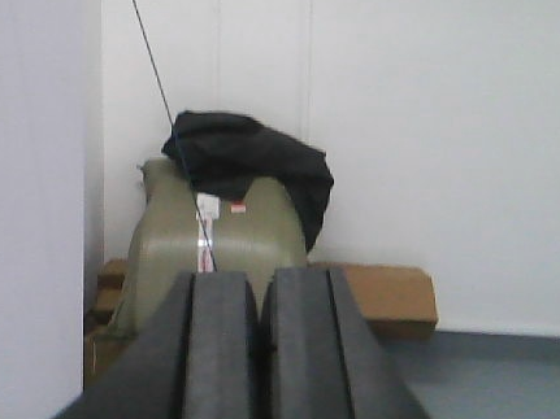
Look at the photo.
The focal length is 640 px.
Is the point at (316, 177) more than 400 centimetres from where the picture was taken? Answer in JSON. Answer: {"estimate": false}
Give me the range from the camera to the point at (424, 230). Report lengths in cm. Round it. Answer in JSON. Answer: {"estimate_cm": 239}
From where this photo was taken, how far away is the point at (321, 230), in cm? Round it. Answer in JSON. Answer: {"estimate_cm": 240}
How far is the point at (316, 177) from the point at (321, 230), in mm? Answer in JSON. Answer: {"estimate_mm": 316}
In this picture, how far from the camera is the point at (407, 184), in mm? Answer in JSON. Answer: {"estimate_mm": 2361}
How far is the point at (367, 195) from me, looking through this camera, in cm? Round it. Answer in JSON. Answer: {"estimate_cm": 237}
